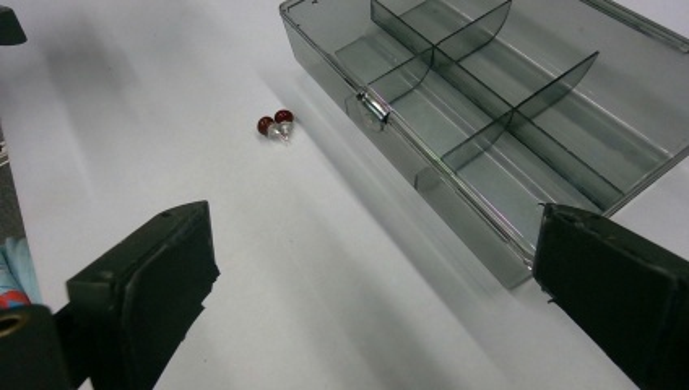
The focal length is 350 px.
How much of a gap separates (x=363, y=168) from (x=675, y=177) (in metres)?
0.156

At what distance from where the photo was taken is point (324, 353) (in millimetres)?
156

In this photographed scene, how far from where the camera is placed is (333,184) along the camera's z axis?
195 mm

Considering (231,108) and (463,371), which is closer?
(463,371)

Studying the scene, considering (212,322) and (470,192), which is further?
(212,322)

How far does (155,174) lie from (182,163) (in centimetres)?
1.8

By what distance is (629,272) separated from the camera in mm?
66

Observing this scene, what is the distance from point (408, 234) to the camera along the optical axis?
0.580ft

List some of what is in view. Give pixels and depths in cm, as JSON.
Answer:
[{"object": "beads", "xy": [275, 125], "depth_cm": 20.8}]

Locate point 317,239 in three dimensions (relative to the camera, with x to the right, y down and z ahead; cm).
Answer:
(-1.3, 2.3, 18.1)

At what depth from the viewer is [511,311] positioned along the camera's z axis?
15.5 centimetres

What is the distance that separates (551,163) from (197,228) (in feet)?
0.563

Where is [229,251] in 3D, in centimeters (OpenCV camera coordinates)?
(-5.9, 3.0, 18.4)

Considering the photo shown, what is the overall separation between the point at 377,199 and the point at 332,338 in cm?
7.3

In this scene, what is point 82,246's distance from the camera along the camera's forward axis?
195mm

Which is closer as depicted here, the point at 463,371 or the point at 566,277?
the point at 566,277

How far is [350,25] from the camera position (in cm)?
23.0

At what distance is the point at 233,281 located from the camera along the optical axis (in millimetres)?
176
